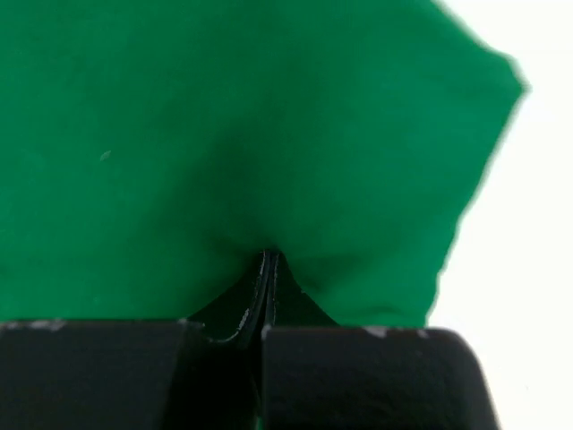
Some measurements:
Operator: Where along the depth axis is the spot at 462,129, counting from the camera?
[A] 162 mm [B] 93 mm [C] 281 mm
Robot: A
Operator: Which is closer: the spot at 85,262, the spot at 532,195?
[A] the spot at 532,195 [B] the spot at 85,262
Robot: B
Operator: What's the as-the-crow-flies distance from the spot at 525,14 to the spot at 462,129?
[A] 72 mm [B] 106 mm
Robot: A
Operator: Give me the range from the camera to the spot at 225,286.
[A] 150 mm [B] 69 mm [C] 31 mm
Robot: A
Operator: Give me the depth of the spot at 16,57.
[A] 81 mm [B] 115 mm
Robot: B
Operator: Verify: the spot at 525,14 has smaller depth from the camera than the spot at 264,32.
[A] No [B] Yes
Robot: A
